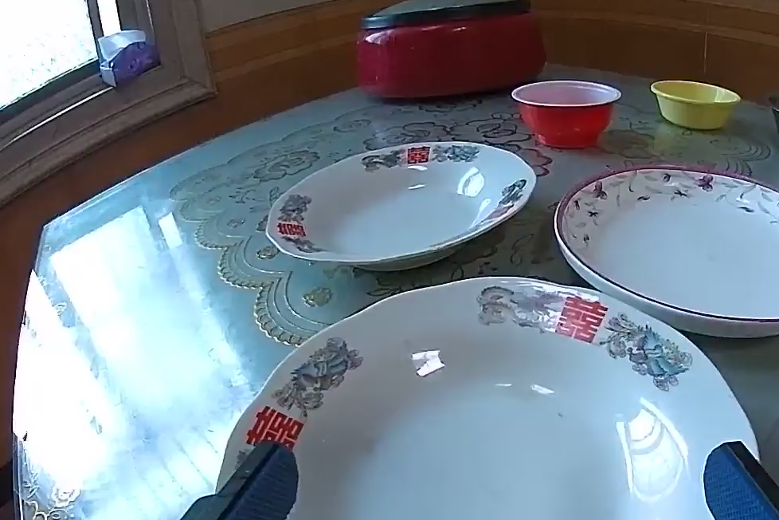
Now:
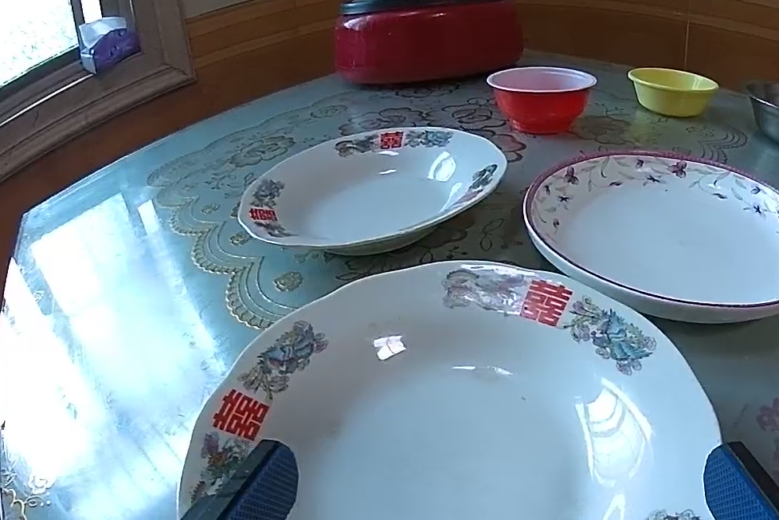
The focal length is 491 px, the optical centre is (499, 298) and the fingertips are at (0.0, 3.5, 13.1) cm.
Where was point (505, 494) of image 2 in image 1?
[544, 511]
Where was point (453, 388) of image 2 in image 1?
[490, 405]
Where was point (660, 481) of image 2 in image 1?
[697, 497]
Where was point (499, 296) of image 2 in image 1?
[534, 312]
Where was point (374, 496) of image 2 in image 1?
[411, 513]
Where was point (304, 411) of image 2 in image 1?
[338, 429]
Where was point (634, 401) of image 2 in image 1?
[669, 418]
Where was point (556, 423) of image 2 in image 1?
[594, 440]
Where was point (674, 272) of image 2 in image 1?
[705, 287]
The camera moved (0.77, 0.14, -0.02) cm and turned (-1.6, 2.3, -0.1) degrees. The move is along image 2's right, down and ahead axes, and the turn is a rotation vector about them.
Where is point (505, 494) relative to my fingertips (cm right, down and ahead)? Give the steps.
Same point in image 1: (544, 511)
Lens distortion: too large to triangulate
Depth ≈ 17.9 cm
Right of the camera ≈ 0.2 cm
Down from the camera ≈ 7.5 cm
From the fingertips = (right, down, depth) - fingertips = (0.2, 7.5, 17.9) - (0.0, 3.5, 13.1) = (0.2, 4.0, 4.8) cm
Is that point where the fingertips would close? no
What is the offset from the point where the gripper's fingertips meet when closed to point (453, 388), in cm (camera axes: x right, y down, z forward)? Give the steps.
Same point in image 1: (490, 405)
Lens distortion: small
With the camera's turn undone = (490, 405) rotated by (1.6, -2.3, 0.1) degrees = (470, 391)
Parallax in x = 470 - 453 = 17 px
Pixels from centre = 470 - 499 = -29 px
Depth = (focal length · move right - pixels from centre · move ahead) / parallax = (491 · 0.77 - (-29) · (-0.02)) / 17 = (378.07 - 0.58) / 17 = 377.49 / 17 = 22.2 cm
Right of the camera = (x - centre x) · depth / focal length = (453 - 499) · 22.2 / 491 = -2.1 cm
Down from the camera = (y - centre y) · depth / focal length = (388 - 298) · 22.2 / 491 = 4.1 cm
From the fingertips = (right, down, depth) - fingertips = (-2.1, 4.1, 22.2) - (0.0, 3.5, 13.1) = (-2.1, 0.6, 9.1) cm
Is that point where the fingertips would close? no
